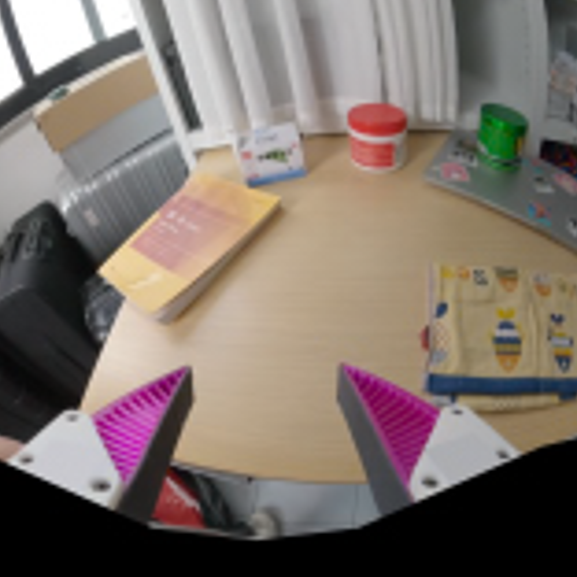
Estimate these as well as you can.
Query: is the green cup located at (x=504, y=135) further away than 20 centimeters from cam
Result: Yep.
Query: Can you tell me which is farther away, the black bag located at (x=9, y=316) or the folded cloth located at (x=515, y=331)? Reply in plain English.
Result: Comparing the folded cloth located at (x=515, y=331) and the black bag located at (x=9, y=316), the more distant object is the black bag.
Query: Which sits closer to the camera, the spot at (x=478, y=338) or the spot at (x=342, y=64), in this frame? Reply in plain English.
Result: In the comparison between the spot at (x=478, y=338) and the spot at (x=342, y=64), the closer to the camera is the spot at (x=478, y=338).
